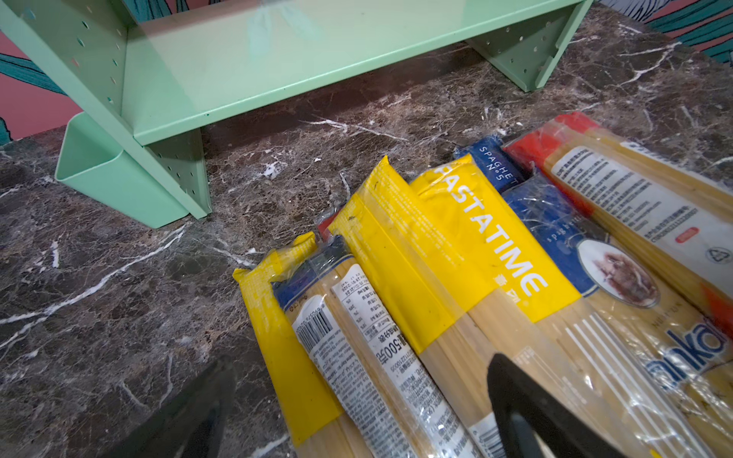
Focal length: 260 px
Question: When listing objects in order starting from the image's right edge, does the blue pack at pixel (500, 169) come before or after the gripper?
Answer: Before.

Question: From the wrist camera's view, which side of the yellow pack at pixel (492, 237) faces away from the gripper: right or left?
Answer: Right.

